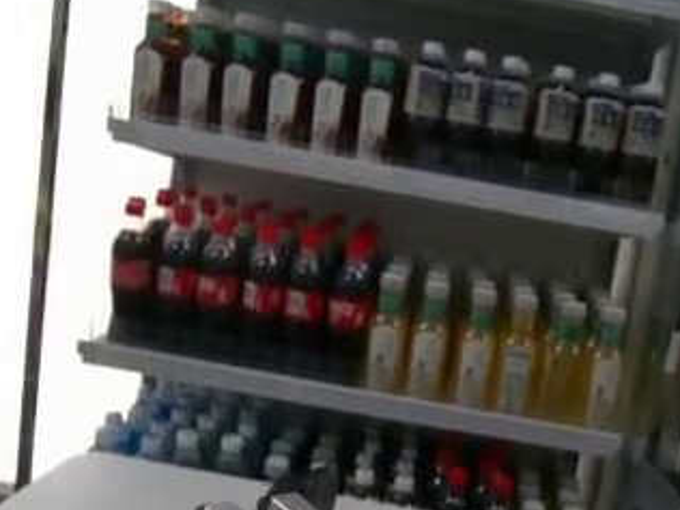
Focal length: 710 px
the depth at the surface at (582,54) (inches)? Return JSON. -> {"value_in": 51.9}
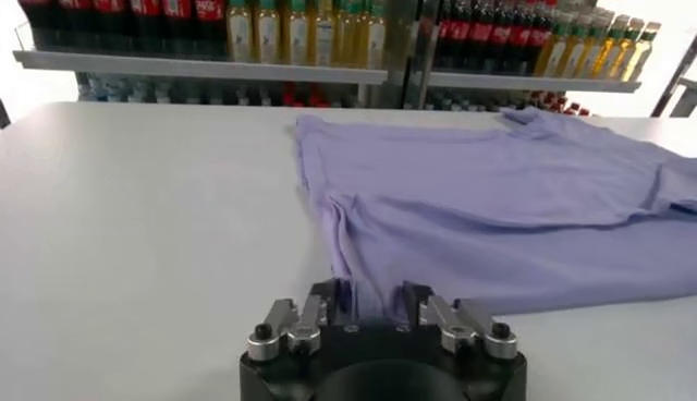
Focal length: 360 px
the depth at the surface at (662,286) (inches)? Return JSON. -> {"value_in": 10.5}
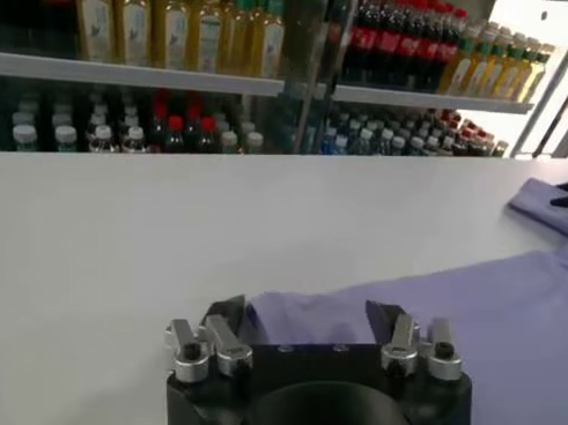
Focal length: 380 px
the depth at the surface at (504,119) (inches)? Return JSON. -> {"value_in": 83.3}
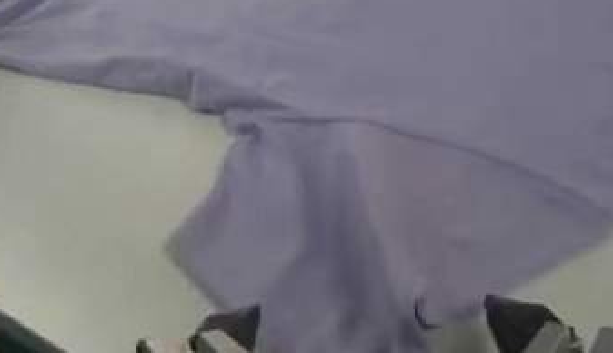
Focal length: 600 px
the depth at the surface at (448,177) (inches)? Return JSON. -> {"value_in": 11.4}
